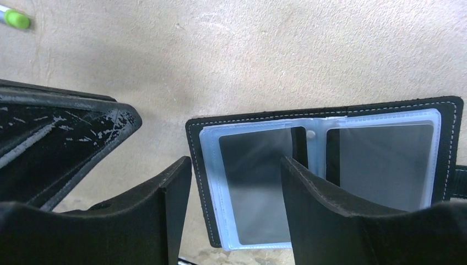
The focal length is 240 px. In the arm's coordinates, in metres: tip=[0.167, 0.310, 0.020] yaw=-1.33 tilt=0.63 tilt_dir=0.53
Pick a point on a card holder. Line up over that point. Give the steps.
Card holder: pixel (373, 147)
Spot straight below the gripper: (238, 155)
Error right in the image ≈ 0.081 m
Error up in the image ≈ 0.012 m
Image right, in the arm's axes = (cos(yaw), sin(yaw)) = (cos(-1.33), sin(-1.33)) = (0.238, -0.971)
Image up, in the arm's axes = (-sin(yaw), cos(yaw)) = (0.971, 0.238)
Move = error right × image right + error up × image up = 0.081 × (0.238, -0.971) + 0.012 × (0.971, 0.238) = (0.031, -0.076) m
Goal = tip + move = (0.167, 0.310) + (0.031, -0.076) = (0.198, 0.234) m
Distance to move = √(0.031² + (-0.076)²) = 0.082 m
Lined up already (within 0.02 m)? 0.082 ≥ 0.02, so no
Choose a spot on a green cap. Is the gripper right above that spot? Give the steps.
Green cap: pixel (15, 19)
Spot straight below the gripper: (238, 155)
Error right in the image ≈ -0.142 m
Error up in the image ≈ 0.085 m
Image right, in the arm's axes = (cos(yaw), sin(yaw)) = (cos(-1.33), sin(-1.33)) = (0.238, -0.971)
Image up, in the arm's axes = (-sin(yaw), cos(yaw)) = (0.971, 0.238)
Move = error right × image right + error up × image up = -0.142 × (0.238, -0.971) + 0.085 × (0.971, 0.238) = (0.049, 0.158) m
Goal = tip + move = (0.167, 0.310) + (0.049, 0.158) = (0.216, 0.468) m
Distance to move = √(0.049² + 0.158²) = 0.165 m
Lined up (within 0.02 m)? 0.165 ≥ 0.02, so no
